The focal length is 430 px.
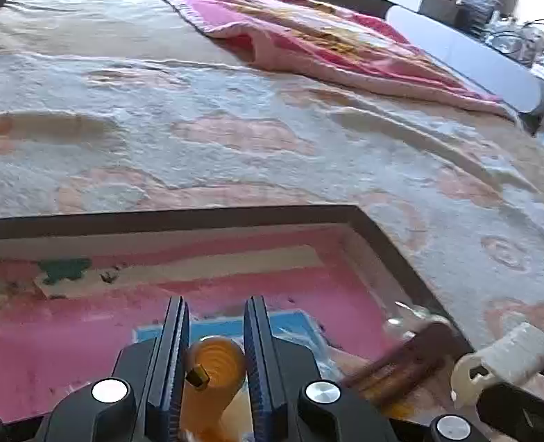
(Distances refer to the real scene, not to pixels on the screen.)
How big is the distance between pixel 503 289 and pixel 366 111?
1.148 ft

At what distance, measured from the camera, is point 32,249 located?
0.857 ft

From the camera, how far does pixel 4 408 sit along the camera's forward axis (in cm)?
17.8

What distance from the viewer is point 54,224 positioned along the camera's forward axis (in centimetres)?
26.2

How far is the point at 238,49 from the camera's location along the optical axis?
2.510 ft

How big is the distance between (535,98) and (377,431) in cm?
186.0

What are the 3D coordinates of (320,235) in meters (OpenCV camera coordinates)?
(0.042, 0.012, 0.367)

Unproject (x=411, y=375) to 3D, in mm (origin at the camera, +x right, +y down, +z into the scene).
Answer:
(85, 91, 235)

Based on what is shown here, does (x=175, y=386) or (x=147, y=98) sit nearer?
(x=175, y=386)

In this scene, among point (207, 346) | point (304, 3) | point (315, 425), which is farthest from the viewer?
point (304, 3)

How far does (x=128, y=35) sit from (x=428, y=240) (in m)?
0.65

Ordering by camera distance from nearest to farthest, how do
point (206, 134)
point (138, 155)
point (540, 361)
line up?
point (540, 361), point (138, 155), point (206, 134)

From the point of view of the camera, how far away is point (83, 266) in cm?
27.7

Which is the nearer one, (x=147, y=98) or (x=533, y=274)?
(x=533, y=274)

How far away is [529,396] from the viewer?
0.13 m

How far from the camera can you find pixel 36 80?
49.2 centimetres

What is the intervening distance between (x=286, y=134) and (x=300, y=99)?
0.12 metres

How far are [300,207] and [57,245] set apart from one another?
0.19m

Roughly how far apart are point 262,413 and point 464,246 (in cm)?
42.2

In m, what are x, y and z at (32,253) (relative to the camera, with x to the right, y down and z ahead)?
(-0.164, 0.024, 0.262)

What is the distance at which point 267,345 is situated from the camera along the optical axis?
96mm

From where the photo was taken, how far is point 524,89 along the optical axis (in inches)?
60.34

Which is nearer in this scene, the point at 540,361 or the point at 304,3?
the point at 540,361
